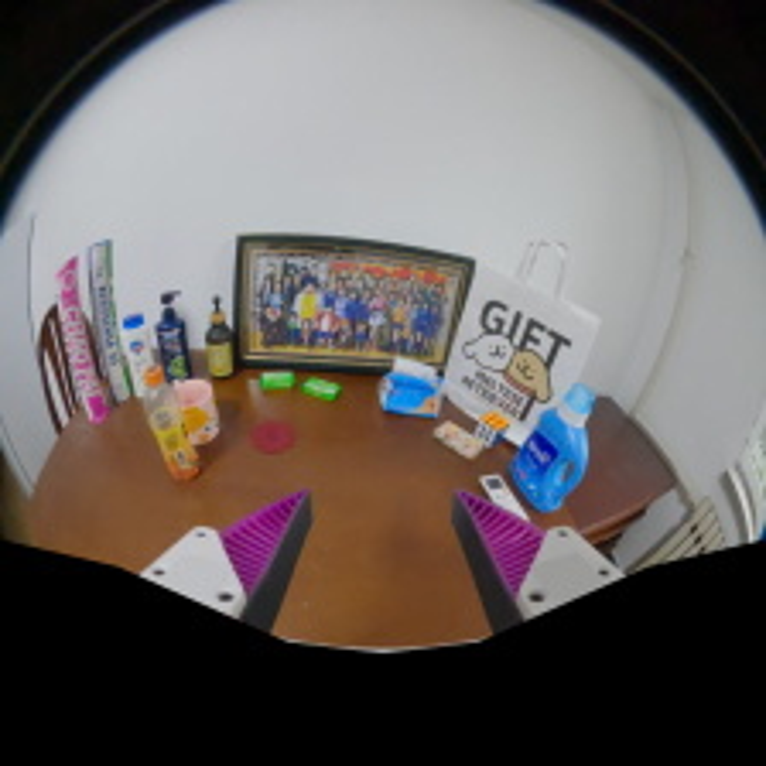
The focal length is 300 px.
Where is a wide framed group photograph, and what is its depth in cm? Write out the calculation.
Pixel: (353, 306)
Edges: (350, 367), (356, 240)
Size in the image = sqrt((356 - 350)^2 + (367 - 240)^2) = 127 px
Actual size ≈ 33.3 cm
Distance = focal length * actual size / size in the image = 300 * 33.3 / 127 = 78.7 cm
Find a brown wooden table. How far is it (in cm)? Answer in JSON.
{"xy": [343, 497], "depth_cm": 47.4}
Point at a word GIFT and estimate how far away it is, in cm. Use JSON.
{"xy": [528, 340], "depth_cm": 58.5}
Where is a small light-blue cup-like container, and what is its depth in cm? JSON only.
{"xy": [412, 391], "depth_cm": 68.9}
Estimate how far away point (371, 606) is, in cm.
31.3
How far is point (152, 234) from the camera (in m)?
0.563
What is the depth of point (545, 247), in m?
0.771
